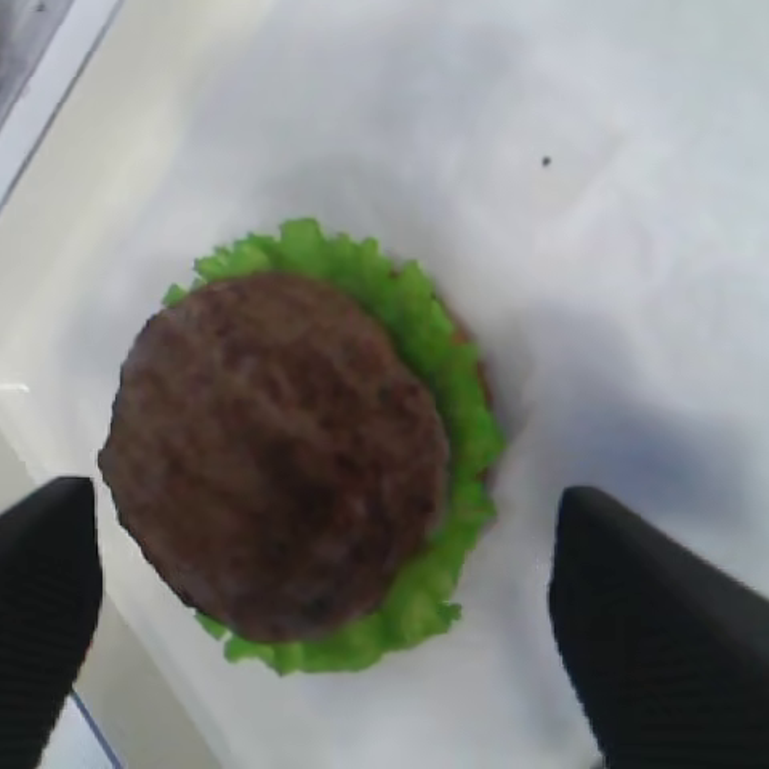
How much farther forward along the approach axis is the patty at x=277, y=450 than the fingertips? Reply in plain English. Something like 0.051 m.
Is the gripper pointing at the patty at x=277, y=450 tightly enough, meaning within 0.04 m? Yes
